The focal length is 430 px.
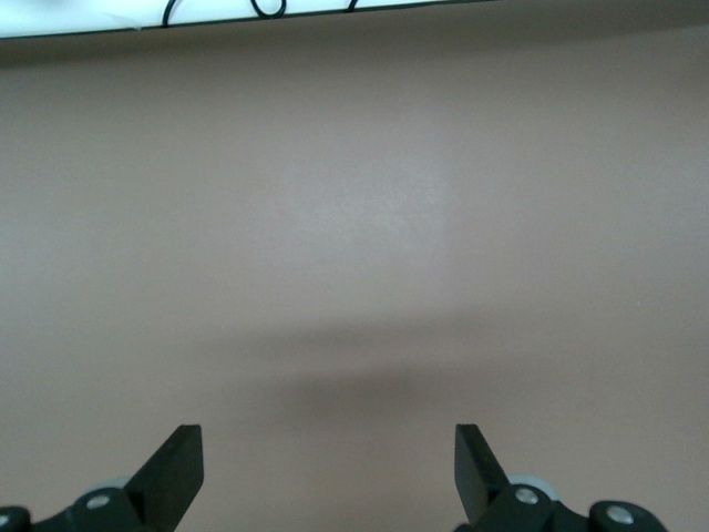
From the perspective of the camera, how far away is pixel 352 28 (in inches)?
19.16

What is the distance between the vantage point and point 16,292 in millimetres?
503

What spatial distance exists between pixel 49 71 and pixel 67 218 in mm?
170

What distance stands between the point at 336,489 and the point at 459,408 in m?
0.177

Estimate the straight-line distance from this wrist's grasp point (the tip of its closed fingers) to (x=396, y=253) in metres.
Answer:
0.348

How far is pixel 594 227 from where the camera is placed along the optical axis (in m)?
0.495

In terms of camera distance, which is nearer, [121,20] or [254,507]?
[121,20]

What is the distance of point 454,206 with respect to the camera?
1.624ft

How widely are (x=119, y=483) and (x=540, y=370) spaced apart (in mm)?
518

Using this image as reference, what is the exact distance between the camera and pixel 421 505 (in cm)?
51.3

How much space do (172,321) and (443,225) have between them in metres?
0.337

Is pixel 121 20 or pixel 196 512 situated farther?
pixel 196 512

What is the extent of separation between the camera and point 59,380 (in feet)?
1.668

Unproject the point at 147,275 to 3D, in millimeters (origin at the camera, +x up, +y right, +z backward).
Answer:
(-5, -246, -502)

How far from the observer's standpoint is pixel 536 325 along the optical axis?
501 mm

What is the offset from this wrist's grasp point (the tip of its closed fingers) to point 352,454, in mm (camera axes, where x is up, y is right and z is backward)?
(-157, 4, -347)

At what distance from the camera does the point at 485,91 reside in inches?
19.24

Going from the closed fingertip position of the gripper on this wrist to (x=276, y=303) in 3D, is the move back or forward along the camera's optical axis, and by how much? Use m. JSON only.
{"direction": "forward", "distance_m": 0.338}

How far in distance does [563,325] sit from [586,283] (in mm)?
56

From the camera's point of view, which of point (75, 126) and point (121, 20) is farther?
point (75, 126)

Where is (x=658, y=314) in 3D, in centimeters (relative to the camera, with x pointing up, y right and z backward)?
(-5.1, 35.3, -50.0)

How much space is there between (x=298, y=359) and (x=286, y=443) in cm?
10.3

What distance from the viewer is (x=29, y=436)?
0.512m

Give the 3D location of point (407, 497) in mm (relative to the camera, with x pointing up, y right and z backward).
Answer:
(-272, 59, -512)

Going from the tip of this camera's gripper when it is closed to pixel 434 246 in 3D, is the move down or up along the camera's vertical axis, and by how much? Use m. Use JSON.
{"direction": "up", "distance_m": 0.090}
